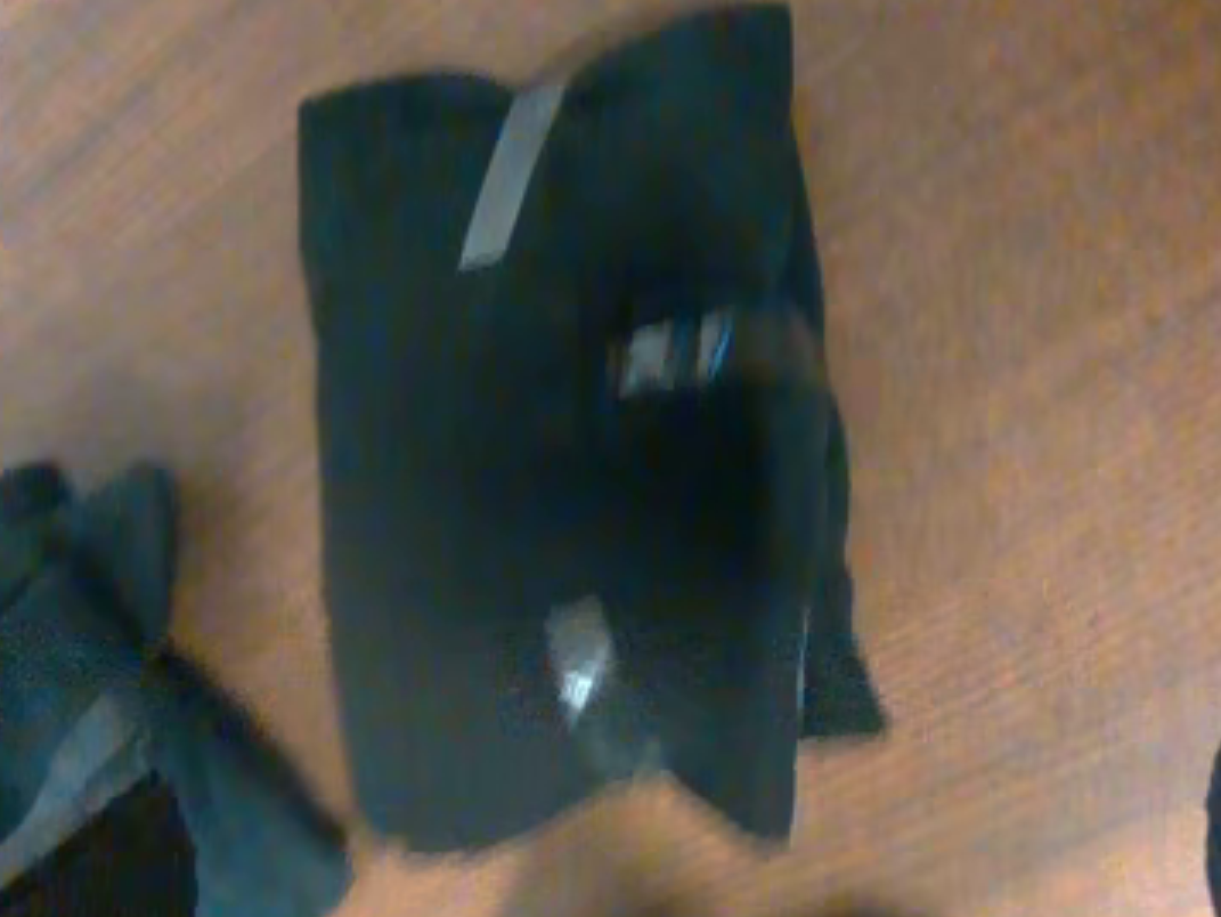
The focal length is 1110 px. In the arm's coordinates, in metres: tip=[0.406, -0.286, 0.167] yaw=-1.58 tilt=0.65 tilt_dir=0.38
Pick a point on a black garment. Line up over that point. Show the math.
Black garment: at (559, 508)
Going straight down, the gripper lands at: (848, 704)
Offset right in the picture ≈ -0.055 m
Offset up in the picture ≈ 0.039 m
Picture right, in the arm's axes = (cos(yaw), sin(yaw)) = (cos(-1.58), sin(-1.58)) = (-0.009, -1.000)
Picture up, in the arm's axes = (-sin(yaw), cos(yaw)) = (1.000, -0.009)
Move = offset right × picture right + offset up × picture up = -0.055 × (-0.009, -1.000) + 0.039 × (1.000, -0.009) = (0.039, 0.055) m
Target = tip + move = (0.406, -0.286) + (0.039, 0.055) = (0.445, -0.231) m
Length of the move = √(0.039² + 0.055²) = 0.067 m
Lined up before moving (within 0.02 m)? 0.067 ≥ 0.02, so no
